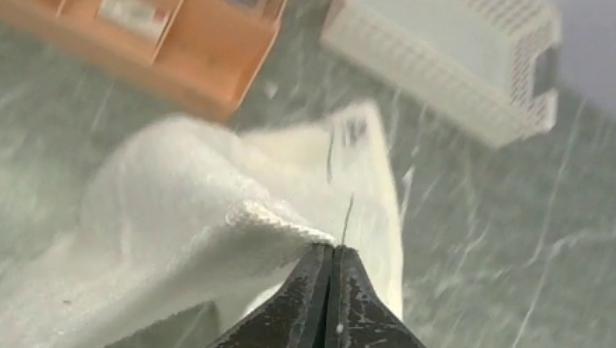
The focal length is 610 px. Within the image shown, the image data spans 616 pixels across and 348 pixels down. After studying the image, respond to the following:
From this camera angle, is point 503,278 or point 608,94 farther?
point 608,94

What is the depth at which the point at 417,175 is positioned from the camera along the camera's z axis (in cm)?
67.4

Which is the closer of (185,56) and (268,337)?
(268,337)

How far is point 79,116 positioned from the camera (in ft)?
1.72

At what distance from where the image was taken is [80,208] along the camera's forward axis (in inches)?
19.39

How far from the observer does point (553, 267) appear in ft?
2.37

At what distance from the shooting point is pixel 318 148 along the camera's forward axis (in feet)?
2.02

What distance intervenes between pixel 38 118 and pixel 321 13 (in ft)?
1.09

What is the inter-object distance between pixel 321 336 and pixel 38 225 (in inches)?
17.26

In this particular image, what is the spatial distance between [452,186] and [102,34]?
402mm

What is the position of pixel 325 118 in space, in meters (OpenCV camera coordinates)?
(0.020, -0.059, 0.640)

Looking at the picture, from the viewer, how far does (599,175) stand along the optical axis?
836mm

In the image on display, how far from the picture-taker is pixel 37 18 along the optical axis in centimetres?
50.8

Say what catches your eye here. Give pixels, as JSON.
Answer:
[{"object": "cloth", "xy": [191, 211]}]

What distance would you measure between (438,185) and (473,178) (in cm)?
5.8

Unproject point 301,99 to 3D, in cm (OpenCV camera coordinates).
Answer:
(-0.5, -7.8, 63.8)

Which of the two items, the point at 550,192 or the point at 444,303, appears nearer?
the point at 444,303

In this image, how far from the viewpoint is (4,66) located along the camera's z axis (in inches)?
20.15
